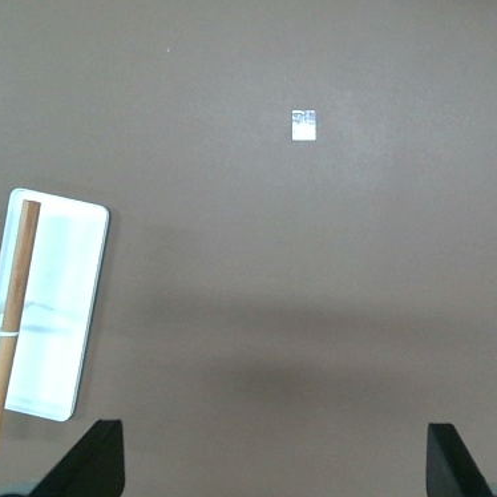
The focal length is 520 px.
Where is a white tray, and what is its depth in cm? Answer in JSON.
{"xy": [71, 226], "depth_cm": 54.4}
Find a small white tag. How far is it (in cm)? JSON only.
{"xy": [303, 120], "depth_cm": 53.5}
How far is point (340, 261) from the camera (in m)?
0.543
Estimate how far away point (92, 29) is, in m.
0.536
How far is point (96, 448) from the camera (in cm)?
13.2
